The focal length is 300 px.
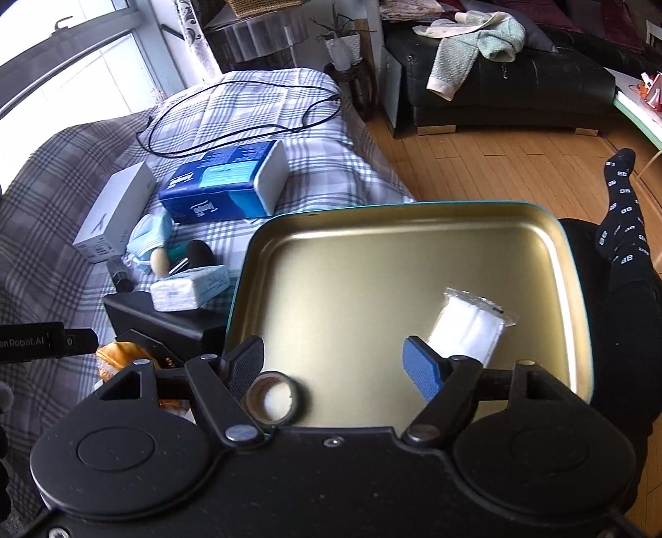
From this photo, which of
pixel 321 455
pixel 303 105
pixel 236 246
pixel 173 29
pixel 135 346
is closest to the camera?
pixel 321 455

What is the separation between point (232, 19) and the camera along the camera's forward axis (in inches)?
26.61

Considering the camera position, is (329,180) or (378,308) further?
(329,180)

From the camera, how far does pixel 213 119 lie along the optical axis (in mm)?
568

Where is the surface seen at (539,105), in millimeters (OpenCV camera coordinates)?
(785, -628, 862)

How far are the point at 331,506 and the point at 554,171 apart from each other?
3.970ft

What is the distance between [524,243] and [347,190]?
21.7cm

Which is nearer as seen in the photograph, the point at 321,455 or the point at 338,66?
the point at 321,455

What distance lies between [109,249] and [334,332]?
1.226 ft

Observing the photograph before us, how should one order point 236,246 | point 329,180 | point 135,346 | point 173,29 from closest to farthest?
point 135,346
point 236,246
point 329,180
point 173,29

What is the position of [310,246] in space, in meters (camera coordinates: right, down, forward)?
(-0.023, -0.024, 0.310)

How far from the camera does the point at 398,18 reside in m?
0.899

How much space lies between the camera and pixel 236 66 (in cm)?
82.5

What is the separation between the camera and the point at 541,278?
0.237m

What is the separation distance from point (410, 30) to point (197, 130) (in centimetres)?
93.9

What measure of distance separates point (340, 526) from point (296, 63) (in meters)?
1.122

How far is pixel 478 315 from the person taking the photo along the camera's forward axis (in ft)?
0.717

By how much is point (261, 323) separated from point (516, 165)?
1.034 metres

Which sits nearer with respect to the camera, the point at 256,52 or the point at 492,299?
the point at 492,299

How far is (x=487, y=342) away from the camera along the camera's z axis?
208 millimetres

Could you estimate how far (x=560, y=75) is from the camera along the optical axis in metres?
0.739

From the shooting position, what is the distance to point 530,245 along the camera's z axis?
25.4cm

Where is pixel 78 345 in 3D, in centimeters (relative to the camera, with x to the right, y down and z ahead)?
(-16.5, 4.9, 14.6)
